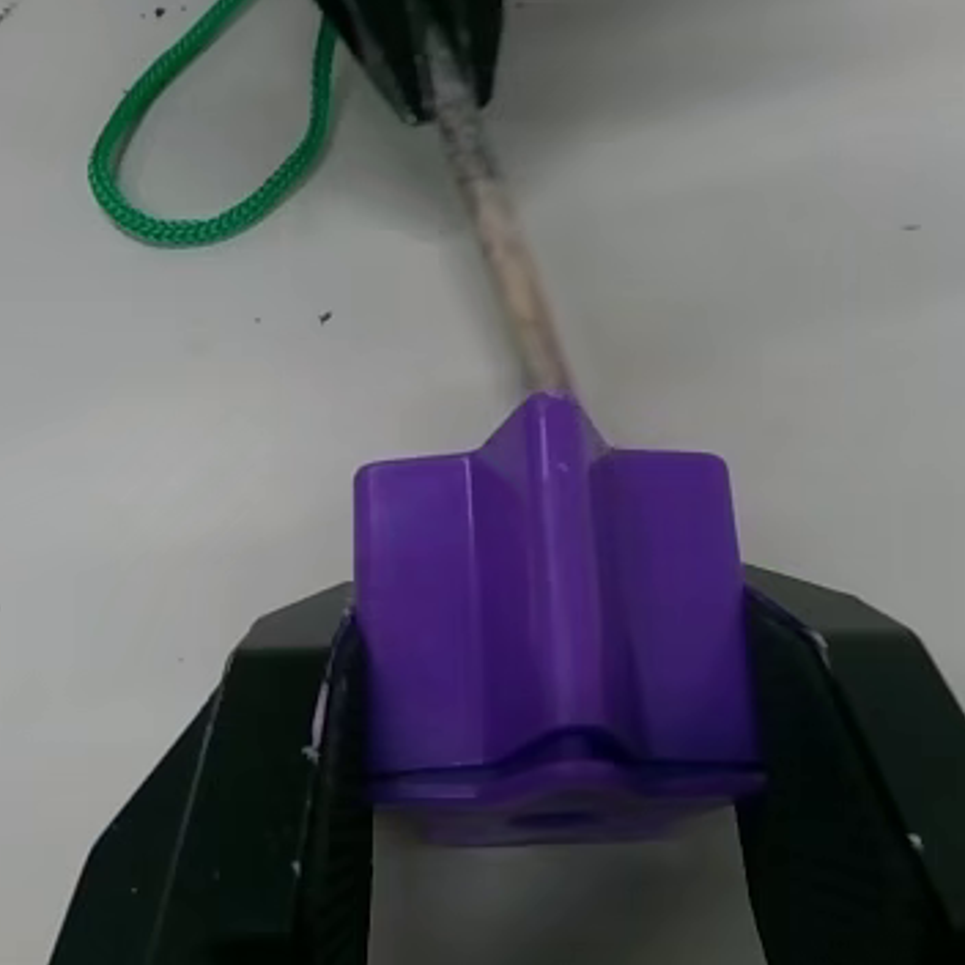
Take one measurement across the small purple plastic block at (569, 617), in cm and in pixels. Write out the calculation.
Actual size ≈ 3.0 cm
Opposite edges: (363, 633), (741, 604)
Size in the image = √((741 - 363)² + (633 - 604)²) = 379 px
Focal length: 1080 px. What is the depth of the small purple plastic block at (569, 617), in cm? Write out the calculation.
Depth = focal length · actual size / size in the image = 1080 · 3.0 / 379 = 8.5 cm
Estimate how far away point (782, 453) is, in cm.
11.6
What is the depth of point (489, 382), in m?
0.12
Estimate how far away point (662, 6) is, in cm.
14.1
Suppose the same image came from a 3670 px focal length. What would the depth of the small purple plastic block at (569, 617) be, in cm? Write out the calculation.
Depth = focal length · actual size / size in the image = 3670 · 3.0 / 379 = 29.1 cm
